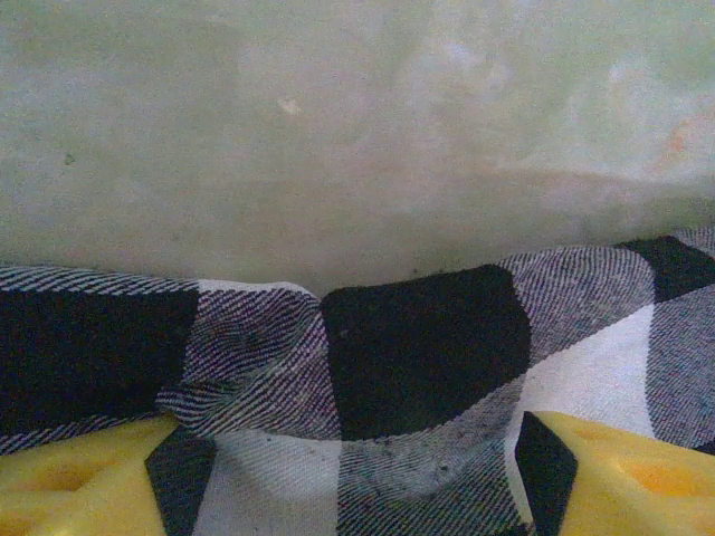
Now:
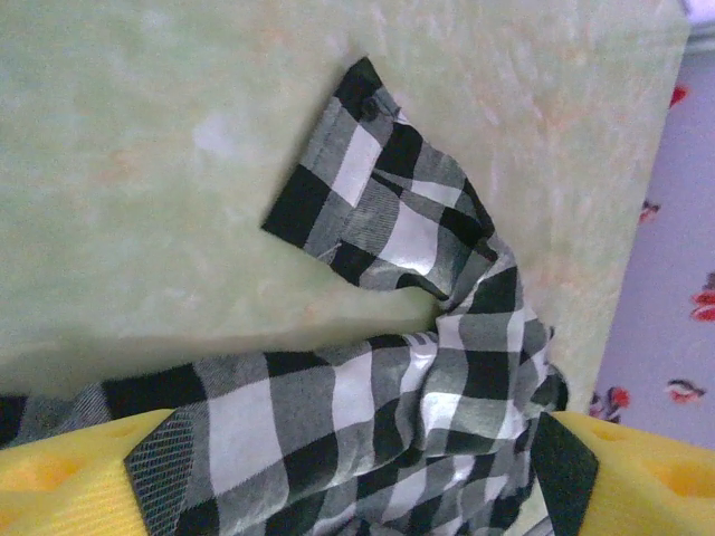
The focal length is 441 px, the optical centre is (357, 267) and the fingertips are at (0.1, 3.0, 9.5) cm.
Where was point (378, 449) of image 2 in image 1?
out of view
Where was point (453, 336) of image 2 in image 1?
out of view
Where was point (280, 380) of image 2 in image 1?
[674, 308]
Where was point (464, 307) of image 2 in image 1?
out of view
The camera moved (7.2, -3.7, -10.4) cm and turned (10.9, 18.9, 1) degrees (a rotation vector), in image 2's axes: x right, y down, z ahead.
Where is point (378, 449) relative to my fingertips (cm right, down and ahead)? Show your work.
In image 1: out of view, so can't triangulate
Depth by eye ≈ 27.0 cm
Right of the camera = (x - centre x) · depth / focal length = (378 - 357) · 27.0 / 441 = 1.3 cm
Down from the camera = (y - centre y) · depth / focal length = (449 - 267) · 27.0 / 441 = 11.1 cm
From the fingertips = (right, down, depth) - fingertips = (1.3, 11.1, 27.0) - (0.1, 3.0, 9.5) = (1.2, 8.1, 17.5) cm
Is that point where the fingertips would close? no
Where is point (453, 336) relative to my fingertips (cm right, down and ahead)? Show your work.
In image 1: out of view, so can't triangulate
Depth by eye ≈ 32.0 cm
Right of the camera = (x - centre x) · depth / focal length = (453 - 357) · 32.0 / 441 = 7.0 cm
Down from the camera = (y - centre y) · depth / focal length = (336 - 267) · 32.0 / 441 = 5.0 cm
From the fingertips = (right, down, depth) - fingertips = (7.0, 5.0, 32.0) - (0.1, 3.0, 9.5) = (6.9, 2.0, 22.5) cm
Is that point where the fingertips would close? no
